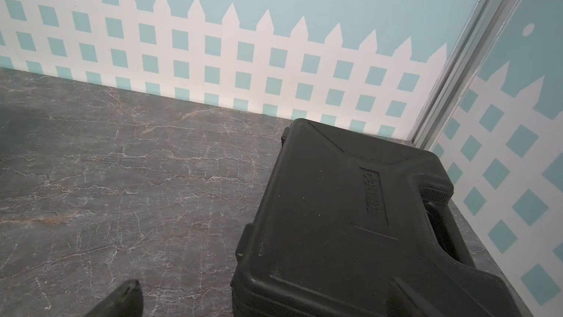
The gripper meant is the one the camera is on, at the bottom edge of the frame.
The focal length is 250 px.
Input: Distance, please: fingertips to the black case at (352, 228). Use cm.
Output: 12.1 centimeters
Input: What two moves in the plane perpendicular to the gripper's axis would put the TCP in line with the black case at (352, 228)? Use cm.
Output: 6.8 centimeters right, 4.5 centimeters down
